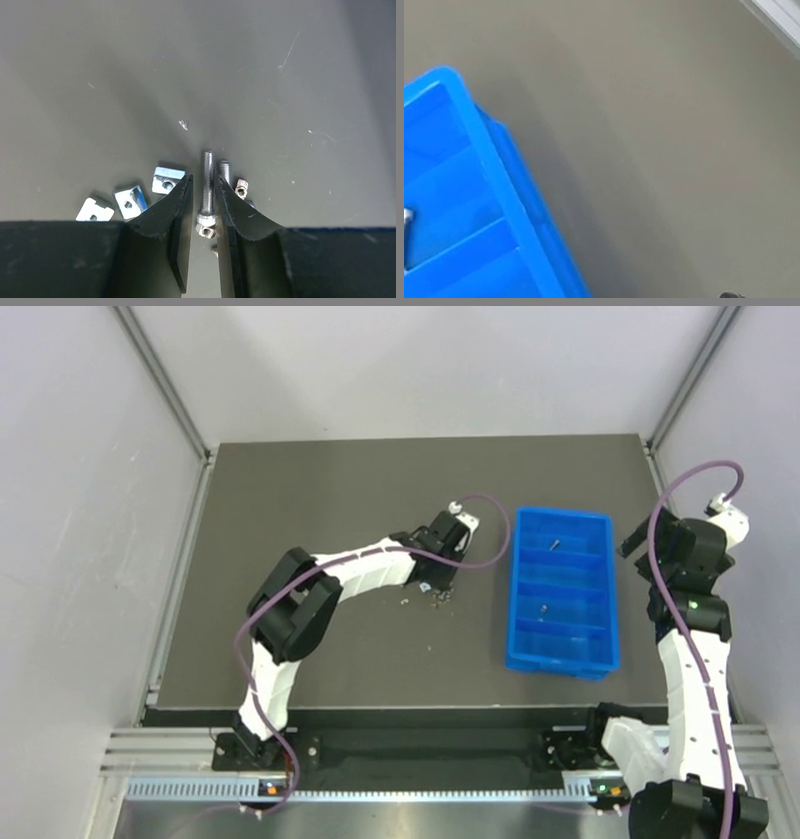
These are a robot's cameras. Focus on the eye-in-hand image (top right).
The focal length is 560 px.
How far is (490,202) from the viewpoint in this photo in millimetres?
373

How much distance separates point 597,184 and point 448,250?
0.349 ft

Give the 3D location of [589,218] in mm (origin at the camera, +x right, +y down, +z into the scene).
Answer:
(-8, 45, 359)

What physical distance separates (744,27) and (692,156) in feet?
0.296

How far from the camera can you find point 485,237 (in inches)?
12.58

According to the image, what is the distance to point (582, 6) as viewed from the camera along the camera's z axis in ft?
1.335

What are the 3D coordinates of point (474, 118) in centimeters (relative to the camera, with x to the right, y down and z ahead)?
(-6.9, -1.6, 30.3)

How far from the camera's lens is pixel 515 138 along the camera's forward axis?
0.387 metres

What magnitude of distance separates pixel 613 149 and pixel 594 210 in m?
0.042

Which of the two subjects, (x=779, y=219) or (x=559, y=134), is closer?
(x=779, y=219)

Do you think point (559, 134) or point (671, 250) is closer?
point (671, 250)

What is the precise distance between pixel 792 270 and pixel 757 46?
14.3 cm

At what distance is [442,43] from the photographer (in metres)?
0.424

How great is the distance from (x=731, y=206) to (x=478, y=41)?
0.217 metres

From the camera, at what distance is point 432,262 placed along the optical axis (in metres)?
0.315

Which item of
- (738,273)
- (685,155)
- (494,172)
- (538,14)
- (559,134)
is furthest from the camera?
(538,14)

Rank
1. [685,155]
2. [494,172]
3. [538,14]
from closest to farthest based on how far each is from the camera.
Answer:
[494,172]
[685,155]
[538,14]

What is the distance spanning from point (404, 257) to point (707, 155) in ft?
0.708

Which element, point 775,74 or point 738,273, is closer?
point 738,273

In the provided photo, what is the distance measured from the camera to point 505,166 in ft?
0.985

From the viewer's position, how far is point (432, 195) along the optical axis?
383 millimetres

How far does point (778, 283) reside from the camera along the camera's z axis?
32.3 cm

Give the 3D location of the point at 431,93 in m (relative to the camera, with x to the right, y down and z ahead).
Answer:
(-0.097, -0.032, 0.319)
